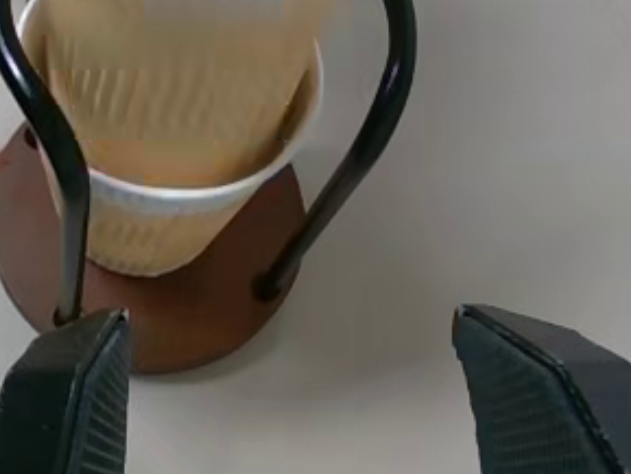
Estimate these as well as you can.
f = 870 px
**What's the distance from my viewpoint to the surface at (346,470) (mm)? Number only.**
280

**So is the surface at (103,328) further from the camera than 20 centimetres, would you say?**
no

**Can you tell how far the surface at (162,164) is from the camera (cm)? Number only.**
19.9

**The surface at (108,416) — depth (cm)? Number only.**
8.0

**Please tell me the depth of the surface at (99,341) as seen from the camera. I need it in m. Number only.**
0.084

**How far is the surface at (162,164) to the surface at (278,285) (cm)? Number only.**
8.6

